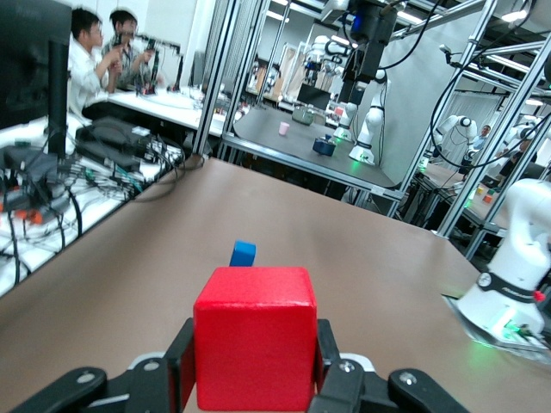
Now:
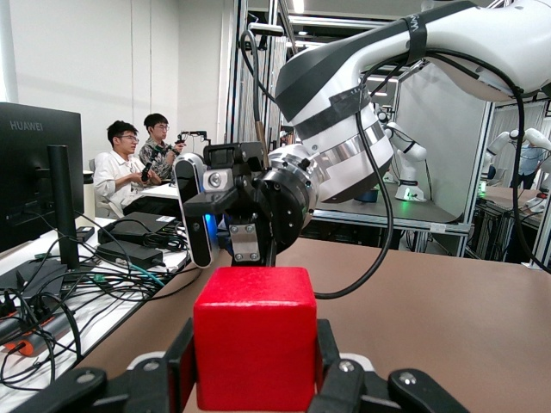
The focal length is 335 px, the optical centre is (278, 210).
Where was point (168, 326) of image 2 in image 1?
[150, 224]
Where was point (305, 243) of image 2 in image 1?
[264, 179]
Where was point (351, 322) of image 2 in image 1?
[294, 246]
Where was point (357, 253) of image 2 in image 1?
[305, 197]
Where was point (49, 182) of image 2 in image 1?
[45, 75]
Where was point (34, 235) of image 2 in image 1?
[25, 122]
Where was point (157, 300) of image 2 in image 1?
[137, 203]
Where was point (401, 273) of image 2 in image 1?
[339, 219]
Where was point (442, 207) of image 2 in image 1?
[386, 173]
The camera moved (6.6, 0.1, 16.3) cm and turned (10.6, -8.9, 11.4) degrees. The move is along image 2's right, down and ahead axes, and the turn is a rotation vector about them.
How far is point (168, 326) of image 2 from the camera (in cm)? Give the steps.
Match in image 1: (150, 224)
Lens distortion: small
Without the rotation = (150, 224) rotated by (-10.6, 8.9, -11.4) degrees = (215, 305)
Shift in x = 215 − 168 = 47 px
Pixels from centre = 215 − 278 = -63 px
Depth = (focal length × move right − pixels from centre × move ahead) / shift = (335 × 6.6 − (-63) × 16.3) / 47 = (2211 − (-1026.9)) / 47 = 3237.9 / 47 = 68.9 cm
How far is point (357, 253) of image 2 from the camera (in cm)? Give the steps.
Match in image 1: (305, 197)
Lens distortion: small
Without the rotation = (305, 197) rotated by (-10.6, 8.9, -11.4) degrees = (362, 249)
Shift in x = 362 − 357 = 5 px, too small to triangulate
Depth by eye ≈ 122.9 cm
